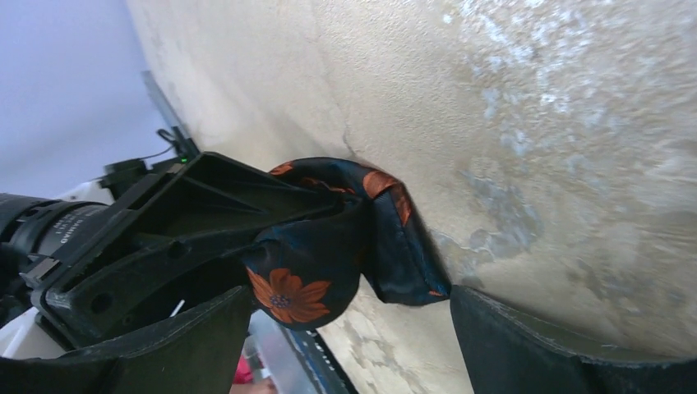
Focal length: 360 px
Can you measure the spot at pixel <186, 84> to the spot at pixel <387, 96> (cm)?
40.6 cm
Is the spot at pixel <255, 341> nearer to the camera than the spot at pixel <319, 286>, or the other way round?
the spot at pixel <319, 286>
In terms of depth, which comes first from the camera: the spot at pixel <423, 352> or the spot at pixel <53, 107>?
the spot at pixel <423, 352>
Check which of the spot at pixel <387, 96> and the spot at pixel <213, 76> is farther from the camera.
the spot at pixel <213, 76>
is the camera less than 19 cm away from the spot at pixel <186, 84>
no
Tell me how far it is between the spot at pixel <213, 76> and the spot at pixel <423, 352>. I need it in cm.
30.6 cm
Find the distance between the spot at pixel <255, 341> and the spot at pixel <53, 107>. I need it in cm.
64.0 cm
